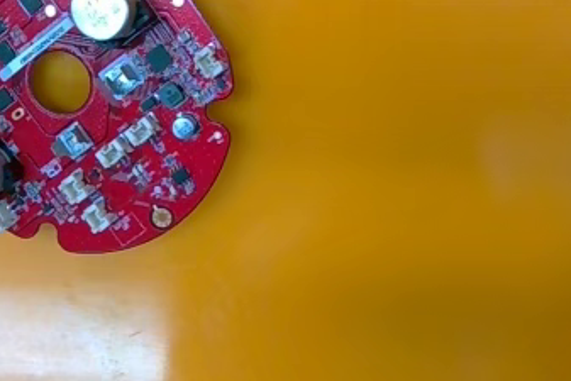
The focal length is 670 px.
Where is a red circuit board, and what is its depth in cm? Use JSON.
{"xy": [155, 187], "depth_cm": 20.4}
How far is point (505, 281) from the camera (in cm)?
23.4
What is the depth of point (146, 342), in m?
0.243
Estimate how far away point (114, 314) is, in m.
0.238
